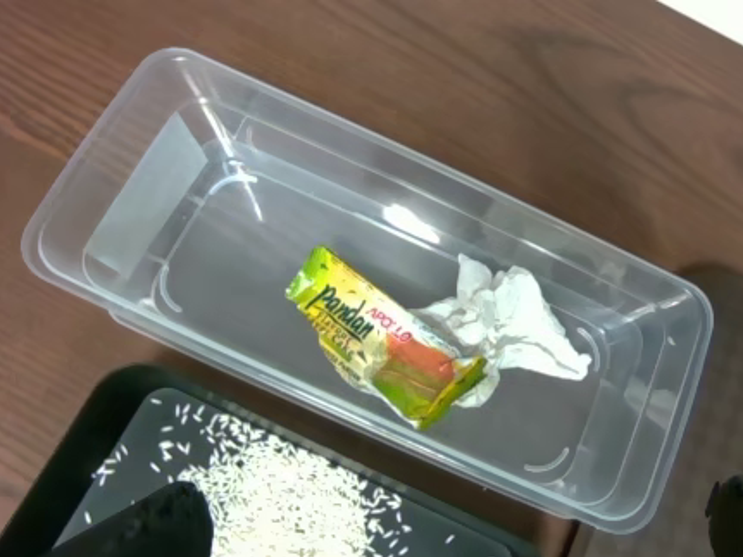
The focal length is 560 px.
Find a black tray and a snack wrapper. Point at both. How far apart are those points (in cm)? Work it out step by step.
Black tray: pixel (66, 494), depth ≈ 31.0 cm
Snack wrapper: pixel (392, 359), depth ≈ 33.6 cm
Gap across the image ≈ 19.4 cm
Depth gap = 33.6 - 31.0 = 2.6 cm
Straight-line distance = √(gap across the image² + depth gap²) = √(19.4² + 2.6²) = 19.6 cm
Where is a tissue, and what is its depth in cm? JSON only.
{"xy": [504, 326], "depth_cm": 34.0}
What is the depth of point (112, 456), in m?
0.326
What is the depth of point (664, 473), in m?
0.267
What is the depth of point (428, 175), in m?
0.296
